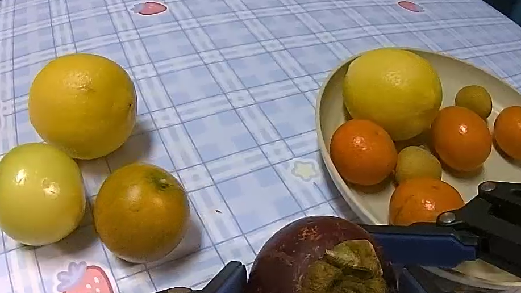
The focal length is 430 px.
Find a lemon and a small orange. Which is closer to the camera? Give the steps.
Lemon: pixel (80, 96), depth ≈ 17.4 cm
Small orange: pixel (364, 155), depth ≈ 21.8 cm
Depths: 17.4 < 21.8
Answer: lemon
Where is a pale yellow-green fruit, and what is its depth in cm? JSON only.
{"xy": [39, 196], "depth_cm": 14.7}
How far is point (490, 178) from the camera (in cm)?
26.9
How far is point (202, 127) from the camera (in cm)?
24.5
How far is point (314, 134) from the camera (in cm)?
26.3
